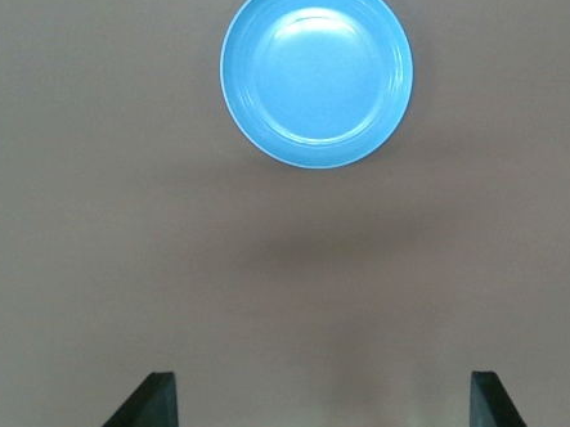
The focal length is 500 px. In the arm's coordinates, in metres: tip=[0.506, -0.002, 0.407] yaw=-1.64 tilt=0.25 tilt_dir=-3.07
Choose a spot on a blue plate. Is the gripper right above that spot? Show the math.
Blue plate: pixel (317, 61)
Going straight down, the gripper lands at: (333, 131)
Error right in the picture ≈ -0.015 m
Error up in the picture ≈ 0.075 m
Picture right, in the arm's axes = (cos(yaw), sin(yaw)) = (cos(-1.64), sin(-1.64)) = (-0.069, -0.998)
Picture up, in the arm's axes = (-sin(yaw), cos(yaw)) = (0.998, -0.069)
Move = error right · picture right + error up · picture up = -0.015 · (-0.069, -0.998) + 0.075 · (0.998, -0.069) = (0.076, 0.010) m
Goal = tip + move = (0.506, -0.002) + (0.076, 0.010) = (0.582, 0.008) m
Distance to move = √(0.076² + 0.010²) = 0.077 m
Lined up (within 0.02 m)? 0.077 ≥ 0.02, so no
